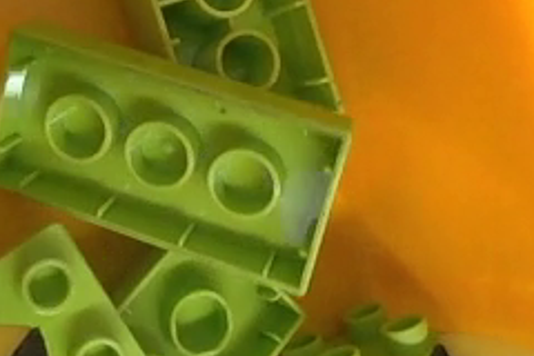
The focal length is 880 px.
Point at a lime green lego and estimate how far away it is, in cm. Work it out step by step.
Pixel: (212, 167)
Edge pixels: (135, 237), (188, 69)
Size in pixels = √((188 - 135)² + (237 - 69)²) = 176 px
Real size ≈ 3.2 cm
Distance = focal length · real size / size in pixels = 880 · 3.2 / 176 = 16.0 cm
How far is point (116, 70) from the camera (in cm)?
15.7
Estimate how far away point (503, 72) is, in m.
0.138
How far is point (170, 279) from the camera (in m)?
0.171
